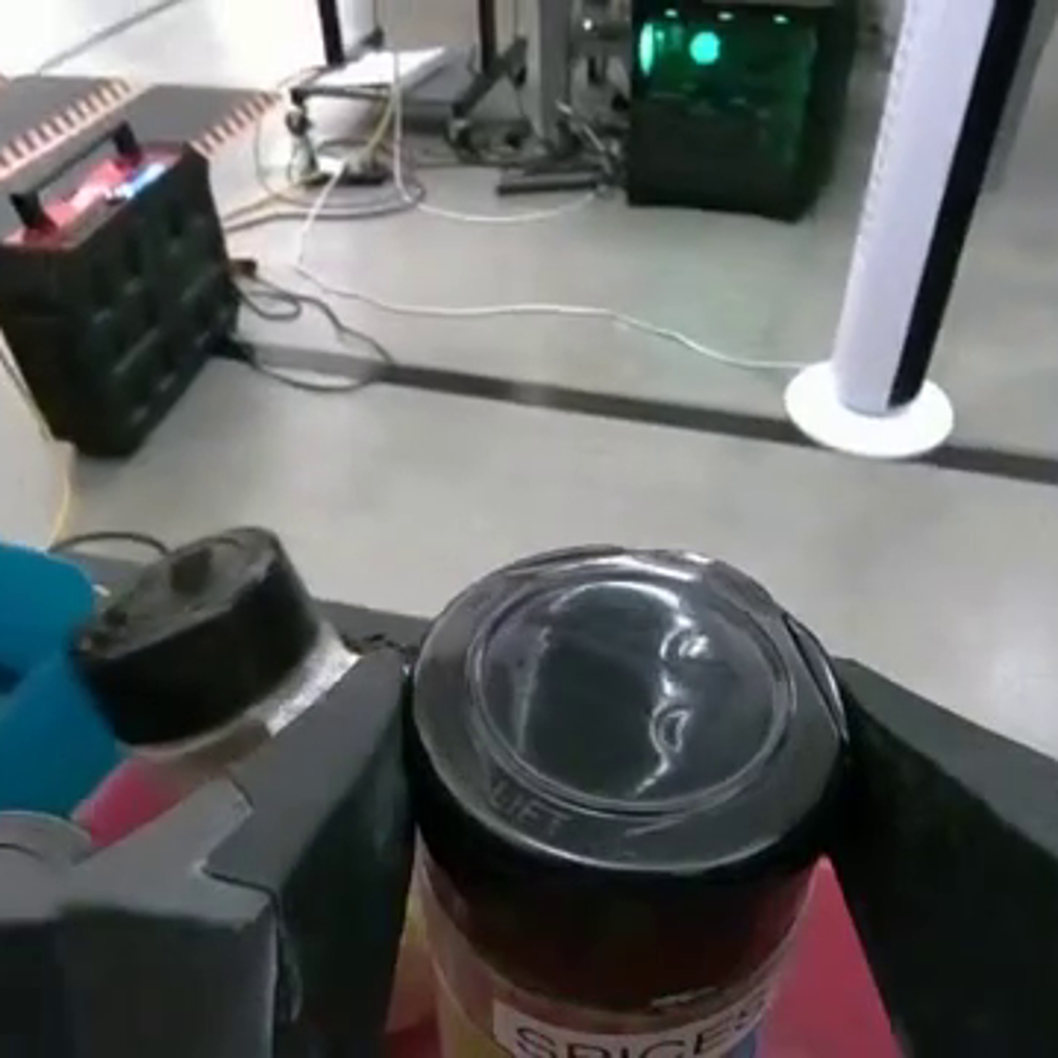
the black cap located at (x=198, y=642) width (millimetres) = 36
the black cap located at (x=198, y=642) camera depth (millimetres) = 148
